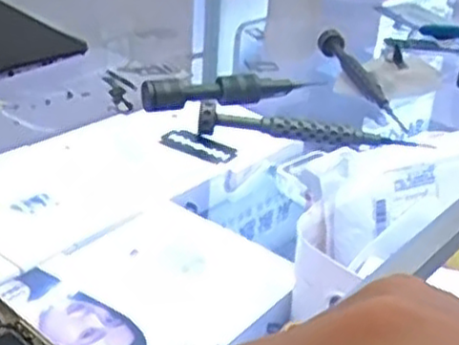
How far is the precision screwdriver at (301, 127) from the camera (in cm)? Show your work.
Edge pixels: (197, 128), (434, 146)
True size parallel to the image plane ≈ 12.7 cm
Apparent size = sqrt((434 - 197)^2 + (146 - 128)^2) = 238 px
Focal length ≈ 730 px
Distance from the camera = focal length * true size / apparent size = 730 * 12.7 / 238 = 39.0 cm
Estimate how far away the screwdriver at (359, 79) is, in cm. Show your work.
Edge pixels: (324, 30), (408, 133)
True size parallel to the image plane ≈ 8.5 cm
Apparent size = sqrt((408 - 324)^2 + (133 - 30)^2) = 133 px
Distance from the camera = focal length * true size / apparent size = 730 * 8.5 / 133 = 46.7 cm
